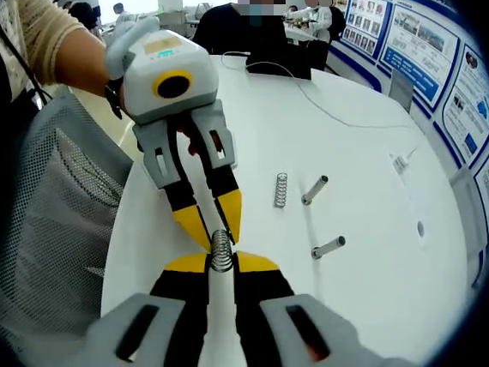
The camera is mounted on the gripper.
Is the width of the spring @ <219, 250> above 31 millimetres? True or false? false
Q: distance between the pin @ <315, 188> and the spring @ <219, 250> (mm)? No need to be exact. Digits only. 154
